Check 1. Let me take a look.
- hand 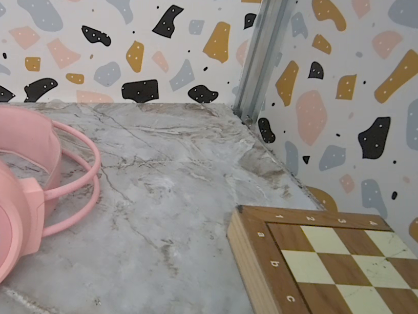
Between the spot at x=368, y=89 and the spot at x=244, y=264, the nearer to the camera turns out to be the spot at x=244, y=264.
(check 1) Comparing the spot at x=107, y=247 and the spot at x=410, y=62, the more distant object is the spot at x=410, y=62.
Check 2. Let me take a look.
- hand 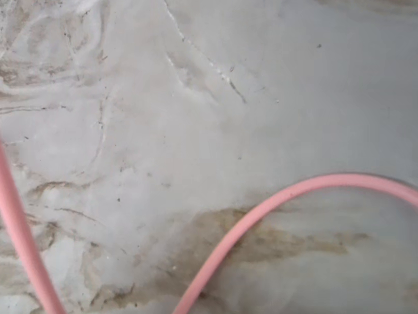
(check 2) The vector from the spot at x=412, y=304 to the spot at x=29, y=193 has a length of 0.149 m.
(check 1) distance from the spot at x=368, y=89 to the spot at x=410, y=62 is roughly 0.044 m
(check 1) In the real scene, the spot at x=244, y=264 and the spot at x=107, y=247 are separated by 0.103 m, point to point.
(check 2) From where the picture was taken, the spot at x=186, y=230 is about 0.138 m away.
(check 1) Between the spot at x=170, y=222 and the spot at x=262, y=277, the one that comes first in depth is the spot at x=262, y=277.
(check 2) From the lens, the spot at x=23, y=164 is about 0.157 m away.
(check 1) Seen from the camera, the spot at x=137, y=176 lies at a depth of 0.343 m.
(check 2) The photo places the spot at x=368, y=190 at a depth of 0.140 m.
